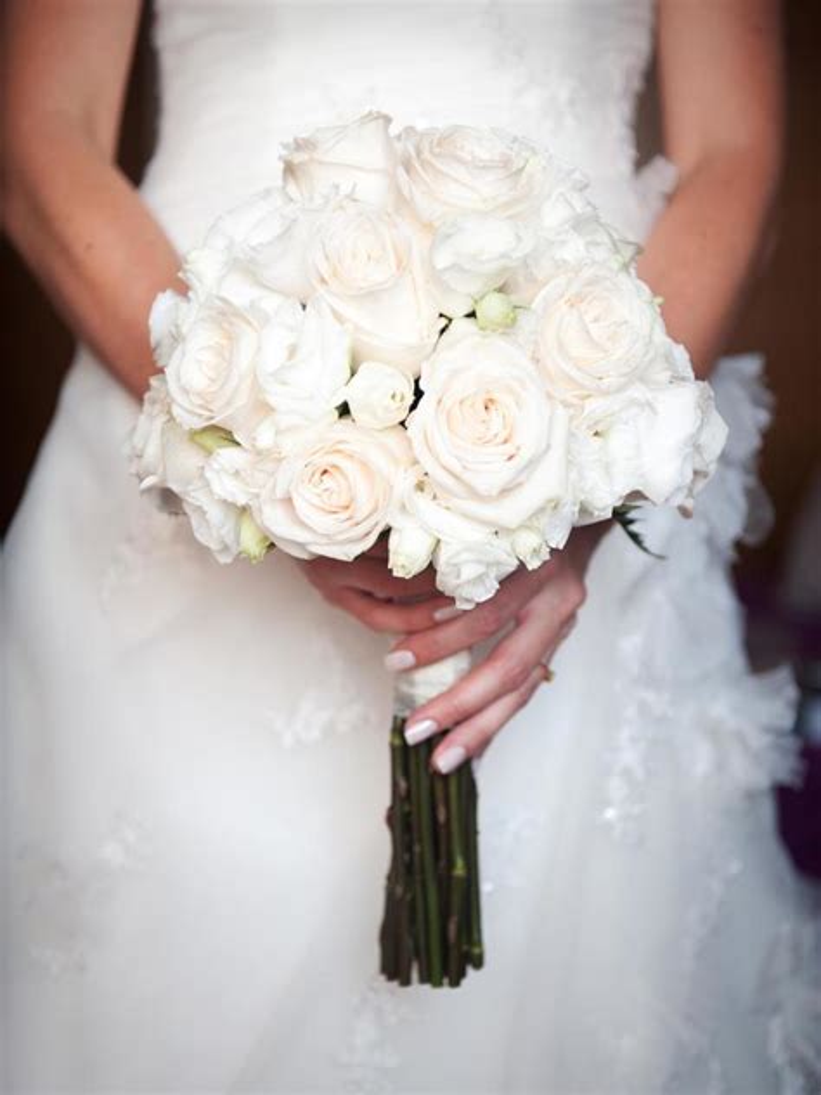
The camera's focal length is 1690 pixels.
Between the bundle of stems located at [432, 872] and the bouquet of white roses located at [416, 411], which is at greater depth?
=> bundle of stems
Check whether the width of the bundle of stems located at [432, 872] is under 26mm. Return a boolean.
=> False
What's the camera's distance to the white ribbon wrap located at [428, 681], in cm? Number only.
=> 73.4
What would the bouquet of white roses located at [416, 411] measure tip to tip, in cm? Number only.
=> 32.1
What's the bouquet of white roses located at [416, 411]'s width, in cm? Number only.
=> 21.6
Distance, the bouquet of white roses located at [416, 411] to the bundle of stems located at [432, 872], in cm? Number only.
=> 21.3
